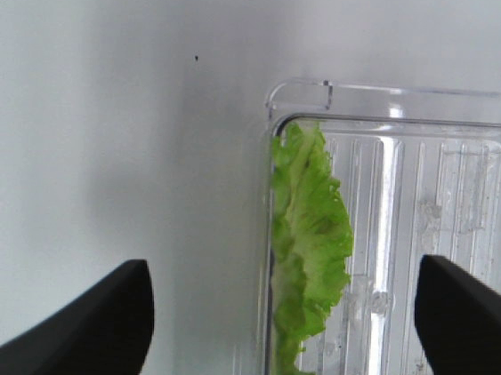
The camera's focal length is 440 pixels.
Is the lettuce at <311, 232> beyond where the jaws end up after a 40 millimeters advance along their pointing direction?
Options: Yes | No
Yes
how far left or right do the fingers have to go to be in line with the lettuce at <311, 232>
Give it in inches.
Right by 0.5 inches
